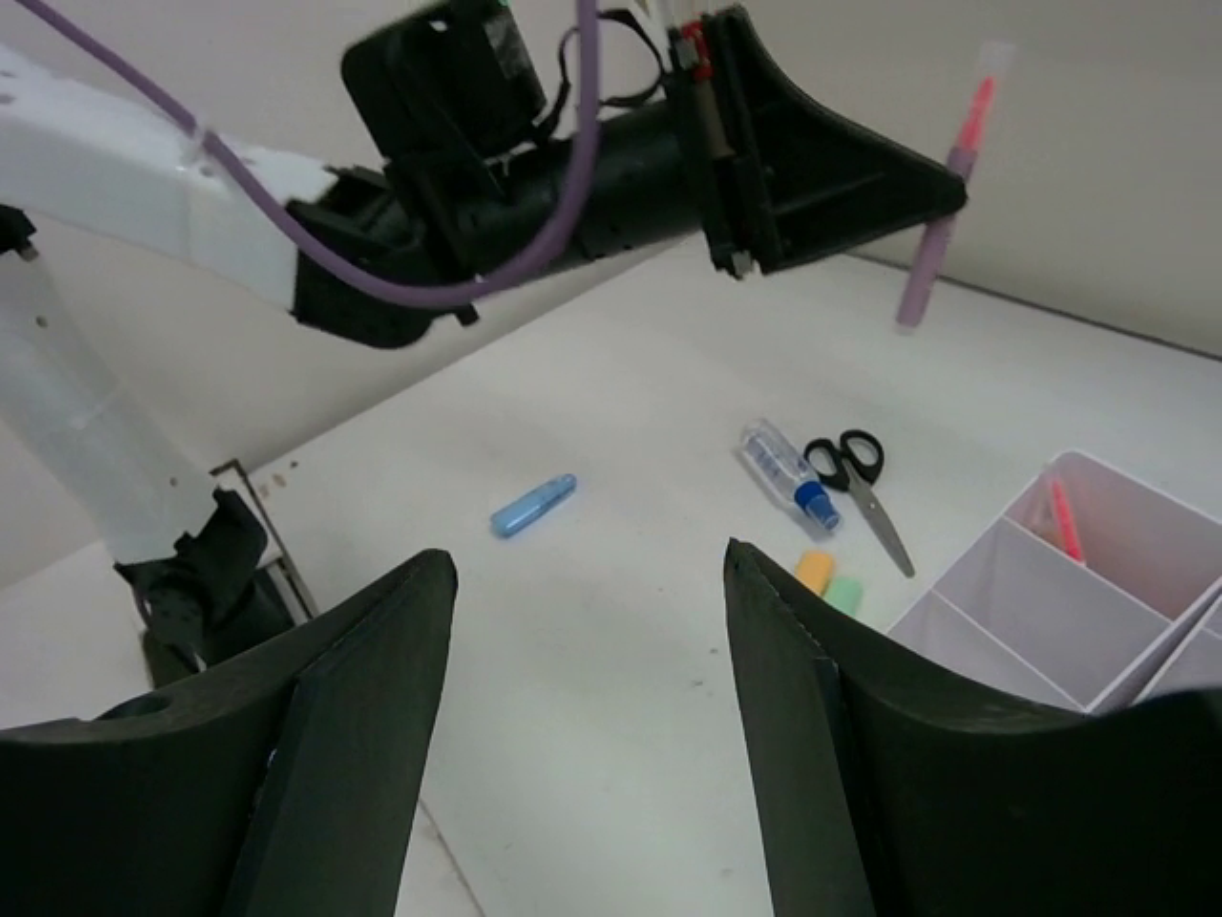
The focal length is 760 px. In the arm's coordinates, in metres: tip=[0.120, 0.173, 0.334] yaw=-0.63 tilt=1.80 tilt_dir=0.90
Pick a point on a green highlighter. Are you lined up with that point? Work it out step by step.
Green highlighter: pixel (846, 591)
Spot straight below the gripper: below the image
Gap right in the image ≈ 0.101 m
Gap up in the image ≈ 0.255 m
Image right, in the arm's axes = (cos(yaw), sin(yaw)) = (cos(-0.63), sin(-0.63)) = (0.808, -0.589)
Image up, in the arm's axes = (-sin(yaw), cos(yaw)) = (0.589, 0.808)
Move = gap right · image right + gap up · image up = 0.101 · (0.808, -0.589) + 0.255 · (0.589, 0.808) = (0.232, 0.147) m
New position = tip + move = (0.120, 0.173) + (0.232, 0.147) = (0.352, 0.320) m
Distance to move = √(0.232² + 0.147²) = 0.275 m
Lined up (within 0.02 m)? 0.275 ≥ 0.02, so no
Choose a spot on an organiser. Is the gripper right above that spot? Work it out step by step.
Organiser: pixel (1117, 629)
Spot straight below the gripper: below the image
Gap right in the image ≈ 0.203 m
Gap up in the image ≈ 0.131 m
Image right, in the arm's axes = (cos(yaw), sin(yaw)) = (cos(-0.63), sin(-0.63)) = (0.808, -0.589)
Image up, in the arm's axes = (-sin(yaw), cos(yaw)) = (0.589, 0.808)
Move = gap right · image right + gap up · image up = 0.203 · (0.808, -0.589) + 0.131 · (0.589, 0.808) = (0.241, -0.014) m
New position = tip + move = (0.120, 0.173) + (0.241, -0.014) = (0.361, 0.159) m
Distance to move = √(0.241² + (-0.014)²) = 0.241 m
Lined up (within 0.02 m)? 0.241 ≥ 0.02, so no
